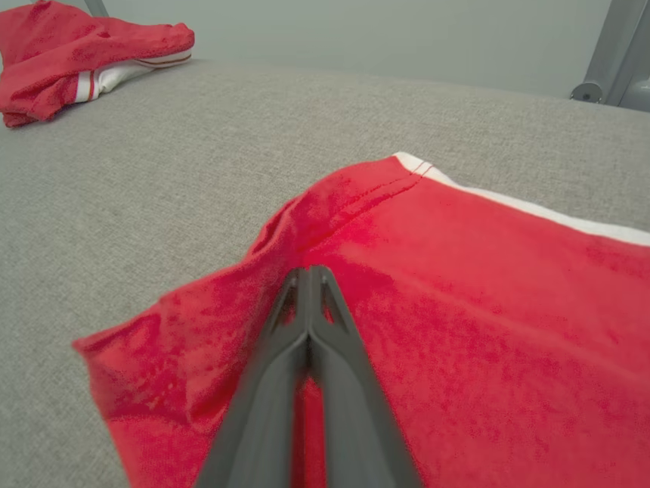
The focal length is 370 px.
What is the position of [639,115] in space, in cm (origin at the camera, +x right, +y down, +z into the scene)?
(19.9, -8.1, 24.4)

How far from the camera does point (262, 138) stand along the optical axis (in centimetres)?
24.8

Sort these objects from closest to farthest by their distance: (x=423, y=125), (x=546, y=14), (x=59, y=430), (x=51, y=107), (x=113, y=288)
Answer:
1. (x=59, y=430)
2. (x=113, y=288)
3. (x=423, y=125)
4. (x=51, y=107)
5. (x=546, y=14)

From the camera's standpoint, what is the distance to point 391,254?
0.15 meters

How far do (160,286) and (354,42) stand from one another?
0.58 metres

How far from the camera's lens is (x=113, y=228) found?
0.20 metres

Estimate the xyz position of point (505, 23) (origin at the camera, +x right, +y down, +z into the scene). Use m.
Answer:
(0.237, -0.290, 0.503)

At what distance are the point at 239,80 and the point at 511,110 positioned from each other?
22.2 cm

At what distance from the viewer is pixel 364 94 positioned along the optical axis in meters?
0.29

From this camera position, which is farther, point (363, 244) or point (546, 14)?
point (546, 14)

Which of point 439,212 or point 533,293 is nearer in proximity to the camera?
point 533,293

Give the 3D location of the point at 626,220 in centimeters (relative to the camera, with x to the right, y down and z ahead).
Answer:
(13.1, -1.0, 16.9)

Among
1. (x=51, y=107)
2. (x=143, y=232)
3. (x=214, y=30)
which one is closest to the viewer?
(x=143, y=232)

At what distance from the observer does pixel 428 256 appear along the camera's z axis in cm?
14.6

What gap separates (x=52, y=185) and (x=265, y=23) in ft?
1.83

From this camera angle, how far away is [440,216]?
15.6cm

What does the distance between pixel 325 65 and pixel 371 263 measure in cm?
61.1

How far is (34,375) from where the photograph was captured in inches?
5.87

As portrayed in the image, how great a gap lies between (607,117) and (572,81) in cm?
34.1

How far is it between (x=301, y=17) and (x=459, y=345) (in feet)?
2.16

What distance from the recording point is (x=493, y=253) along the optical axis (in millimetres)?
147

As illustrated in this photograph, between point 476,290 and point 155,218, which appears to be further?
point 155,218

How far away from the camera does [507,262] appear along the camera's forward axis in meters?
0.14
